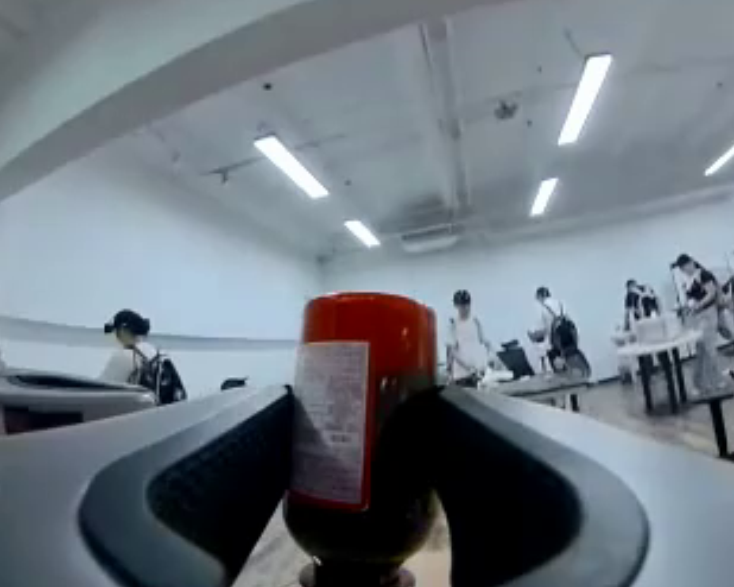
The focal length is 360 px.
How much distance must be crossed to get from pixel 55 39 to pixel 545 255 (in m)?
6.861

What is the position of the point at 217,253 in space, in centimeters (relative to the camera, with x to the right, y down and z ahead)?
(-190.4, -47.2, 435.6)

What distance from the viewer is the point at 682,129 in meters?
4.004

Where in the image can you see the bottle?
(362,407)

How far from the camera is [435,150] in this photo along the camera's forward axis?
4.207 m

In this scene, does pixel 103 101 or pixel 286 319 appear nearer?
pixel 103 101

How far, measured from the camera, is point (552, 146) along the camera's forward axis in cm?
447.4

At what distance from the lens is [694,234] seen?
5141mm

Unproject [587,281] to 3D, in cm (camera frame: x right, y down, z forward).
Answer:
(386.2, -9.3, 575.2)

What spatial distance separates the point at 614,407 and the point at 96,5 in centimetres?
620.8

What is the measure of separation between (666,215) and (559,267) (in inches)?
91.86

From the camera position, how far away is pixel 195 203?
4000 millimetres

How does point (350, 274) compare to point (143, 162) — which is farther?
point (350, 274)

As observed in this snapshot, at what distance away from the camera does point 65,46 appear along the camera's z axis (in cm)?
124.8

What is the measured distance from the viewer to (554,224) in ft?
19.473

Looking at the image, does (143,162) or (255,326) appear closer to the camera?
(143,162)

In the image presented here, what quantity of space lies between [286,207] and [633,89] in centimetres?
485.4

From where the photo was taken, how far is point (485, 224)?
19.649 feet
